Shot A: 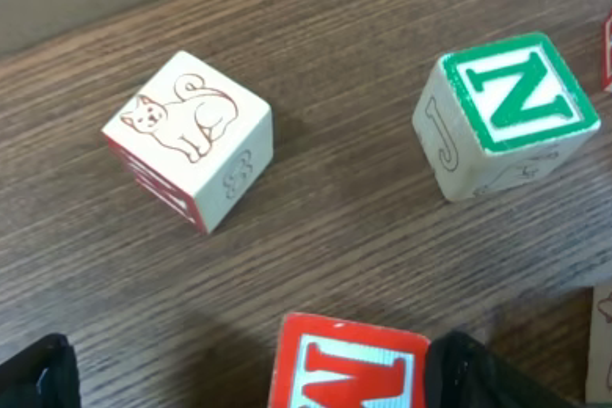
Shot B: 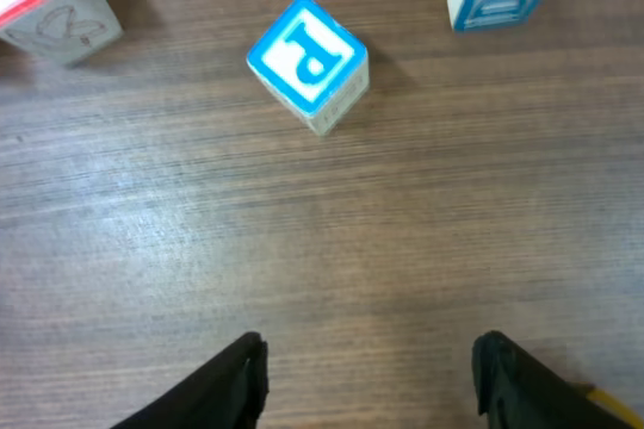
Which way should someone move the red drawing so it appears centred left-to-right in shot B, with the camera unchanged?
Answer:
Right
